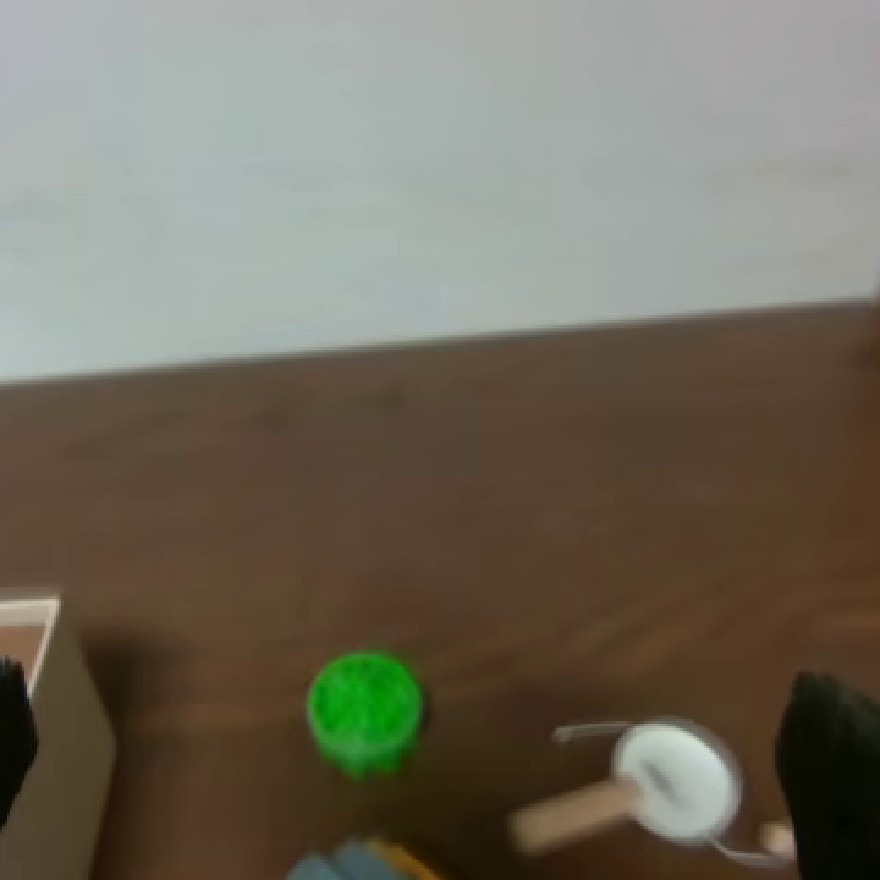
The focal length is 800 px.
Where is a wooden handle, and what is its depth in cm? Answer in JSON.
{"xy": [561, 820], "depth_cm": 31.9}
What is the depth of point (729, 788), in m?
0.333
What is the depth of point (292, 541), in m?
0.474
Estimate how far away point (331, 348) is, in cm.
65.9
